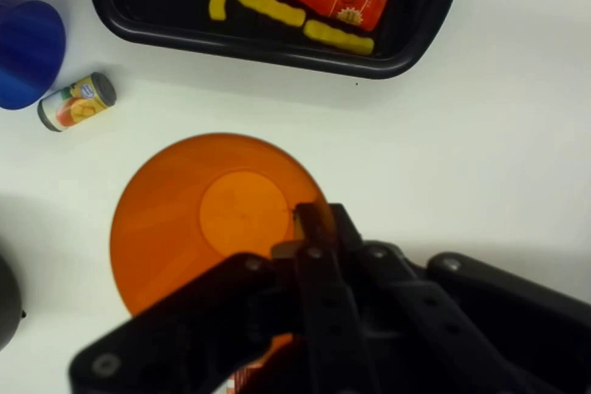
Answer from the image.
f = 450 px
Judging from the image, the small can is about 0.057 meters long.
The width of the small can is 0.025 meters.
